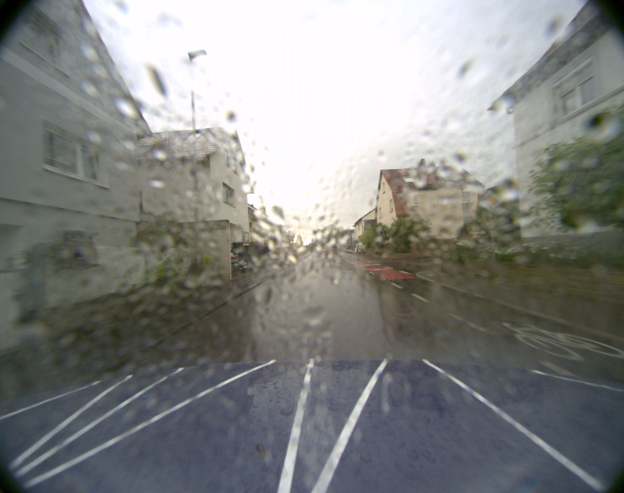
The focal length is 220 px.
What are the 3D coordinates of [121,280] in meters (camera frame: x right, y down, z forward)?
(-4.24, 0.69, 4.84)

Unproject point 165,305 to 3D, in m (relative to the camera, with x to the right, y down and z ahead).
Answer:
(-4.03, 1.53, 5.99)

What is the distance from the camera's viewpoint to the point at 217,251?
10.2 m

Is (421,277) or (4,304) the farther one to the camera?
(421,277)

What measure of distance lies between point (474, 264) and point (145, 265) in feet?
35.9

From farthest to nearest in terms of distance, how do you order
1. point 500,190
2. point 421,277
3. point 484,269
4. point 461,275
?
point 500,190, point 421,277, point 461,275, point 484,269

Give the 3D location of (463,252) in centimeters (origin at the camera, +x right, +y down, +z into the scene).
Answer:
(662, 14, 966)

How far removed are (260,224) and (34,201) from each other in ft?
90.2

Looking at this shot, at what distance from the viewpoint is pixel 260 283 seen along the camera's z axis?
34.3 ft

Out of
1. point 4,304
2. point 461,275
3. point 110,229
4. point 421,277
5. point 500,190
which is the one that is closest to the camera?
point 4,304

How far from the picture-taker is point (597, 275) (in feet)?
16.3

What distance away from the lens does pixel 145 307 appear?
209 inches

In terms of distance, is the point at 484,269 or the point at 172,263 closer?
the point at 172,263

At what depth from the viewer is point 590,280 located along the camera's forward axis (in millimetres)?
4862

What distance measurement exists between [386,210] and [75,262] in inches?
1091

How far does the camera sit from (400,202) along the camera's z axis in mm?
23604

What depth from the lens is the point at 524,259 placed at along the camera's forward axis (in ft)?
22.6

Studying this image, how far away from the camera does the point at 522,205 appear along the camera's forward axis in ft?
28.6

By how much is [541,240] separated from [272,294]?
10.1m

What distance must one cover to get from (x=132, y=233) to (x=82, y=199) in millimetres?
1819

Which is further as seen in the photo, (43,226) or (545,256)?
(545,256)

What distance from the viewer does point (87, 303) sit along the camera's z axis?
13.5 feet

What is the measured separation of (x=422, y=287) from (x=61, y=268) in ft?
83.2
